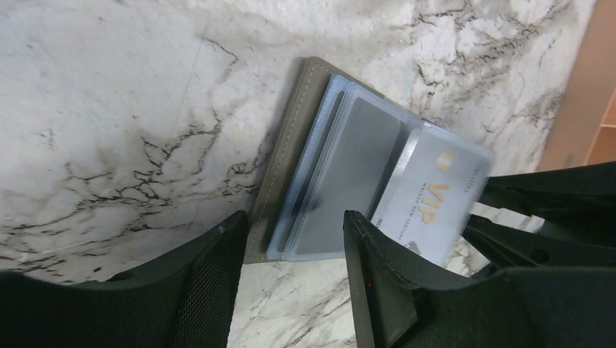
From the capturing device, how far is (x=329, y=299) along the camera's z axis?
22.2 centimetres

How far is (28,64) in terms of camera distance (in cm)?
9.0

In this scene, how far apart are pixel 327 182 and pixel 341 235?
0.134 feet

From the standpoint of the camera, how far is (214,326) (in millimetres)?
95

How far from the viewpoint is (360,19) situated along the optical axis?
15.4 cm

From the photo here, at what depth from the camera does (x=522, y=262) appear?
0.637 ft

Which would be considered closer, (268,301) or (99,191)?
(99,191)

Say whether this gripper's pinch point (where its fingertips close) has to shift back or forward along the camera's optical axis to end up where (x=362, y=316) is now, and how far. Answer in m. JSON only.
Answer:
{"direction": "back", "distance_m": 0.048}

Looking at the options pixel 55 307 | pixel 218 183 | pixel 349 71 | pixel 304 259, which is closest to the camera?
pixel 55 307

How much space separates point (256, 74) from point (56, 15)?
66 mm

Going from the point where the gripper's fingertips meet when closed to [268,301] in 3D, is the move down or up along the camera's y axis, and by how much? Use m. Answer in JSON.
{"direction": "down", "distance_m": 0.054}

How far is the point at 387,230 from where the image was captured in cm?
19.1

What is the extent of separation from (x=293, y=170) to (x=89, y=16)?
97 mm

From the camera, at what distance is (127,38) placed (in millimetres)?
102

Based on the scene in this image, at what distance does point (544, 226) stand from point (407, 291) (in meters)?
0.19

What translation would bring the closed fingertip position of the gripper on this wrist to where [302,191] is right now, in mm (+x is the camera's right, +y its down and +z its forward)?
(3, -12, 13)

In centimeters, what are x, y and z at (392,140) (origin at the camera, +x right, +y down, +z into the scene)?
(4.7, -2.2, 18.1)

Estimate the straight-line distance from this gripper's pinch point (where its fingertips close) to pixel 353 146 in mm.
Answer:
49

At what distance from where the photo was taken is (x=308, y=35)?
140 mm

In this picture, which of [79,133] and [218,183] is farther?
[218,183]

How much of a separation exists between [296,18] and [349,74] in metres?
0.04

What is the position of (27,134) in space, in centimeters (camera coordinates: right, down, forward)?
(-8.7, -1.3, 9.6)

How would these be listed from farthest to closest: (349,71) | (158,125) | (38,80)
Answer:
(349,71) → (158,125) → (38,80)

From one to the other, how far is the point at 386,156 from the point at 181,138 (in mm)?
111

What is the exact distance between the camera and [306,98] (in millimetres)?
146

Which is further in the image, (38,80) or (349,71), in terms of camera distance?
(349,71)

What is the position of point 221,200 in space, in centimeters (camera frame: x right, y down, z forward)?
(-4.1, 1.0, 14.3)
